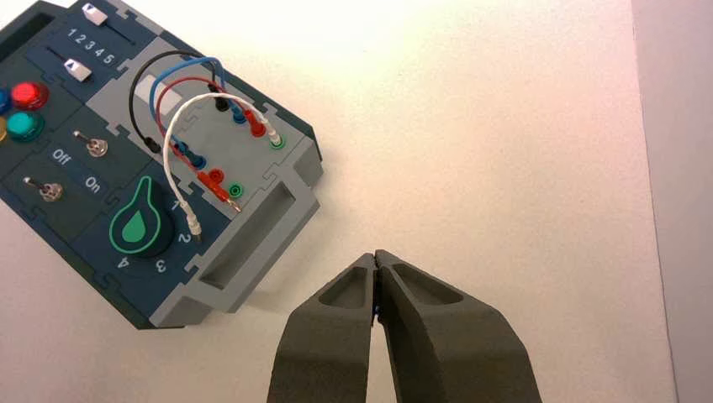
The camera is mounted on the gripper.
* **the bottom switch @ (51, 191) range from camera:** 30.8 centimeters
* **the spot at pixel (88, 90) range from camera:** 34.7 centimeters
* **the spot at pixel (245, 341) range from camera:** 35.1 centimeters
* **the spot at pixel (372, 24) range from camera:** 46.1 centimeters
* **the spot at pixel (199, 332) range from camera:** 35.5 centimeters
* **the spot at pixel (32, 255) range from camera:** 38.8 centimeters
